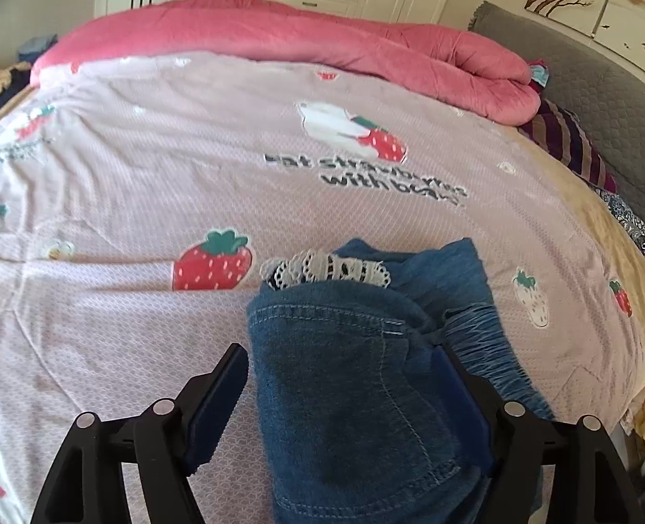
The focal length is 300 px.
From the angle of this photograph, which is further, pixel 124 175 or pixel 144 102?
pixel 144 102

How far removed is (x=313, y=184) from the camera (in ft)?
0.93

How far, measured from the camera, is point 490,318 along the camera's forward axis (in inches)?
5.70

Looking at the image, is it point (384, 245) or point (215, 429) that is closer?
point (215, 429)

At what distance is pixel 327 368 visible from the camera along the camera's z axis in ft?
0.41

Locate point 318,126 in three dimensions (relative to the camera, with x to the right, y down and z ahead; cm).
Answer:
(-0.7, -17.8, 35.9)

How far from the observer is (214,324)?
178 millimetres

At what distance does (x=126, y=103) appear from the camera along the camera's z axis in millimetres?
329

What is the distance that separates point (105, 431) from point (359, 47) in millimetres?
726

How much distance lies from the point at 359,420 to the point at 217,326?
0.359ft

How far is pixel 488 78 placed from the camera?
2.591 feet

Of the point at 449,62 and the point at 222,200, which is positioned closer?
the point at 222,200

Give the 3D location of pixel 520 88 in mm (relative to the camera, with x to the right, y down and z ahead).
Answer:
(715, -656, 770)

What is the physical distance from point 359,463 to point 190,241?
19.4 cm

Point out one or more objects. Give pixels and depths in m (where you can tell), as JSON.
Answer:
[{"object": "blue denim pants", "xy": [357, 391], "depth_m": 0.120}, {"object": "grey sofa", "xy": [626, 112]}, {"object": "rolled pink quilt", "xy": [338, 45], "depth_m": 0.522}, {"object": "pink strawberry bedspread", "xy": [146, 170], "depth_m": 0.253}]

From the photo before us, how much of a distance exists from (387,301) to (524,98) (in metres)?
1.09

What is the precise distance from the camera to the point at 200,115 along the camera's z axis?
33.3cm

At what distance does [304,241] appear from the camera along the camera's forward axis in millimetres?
240
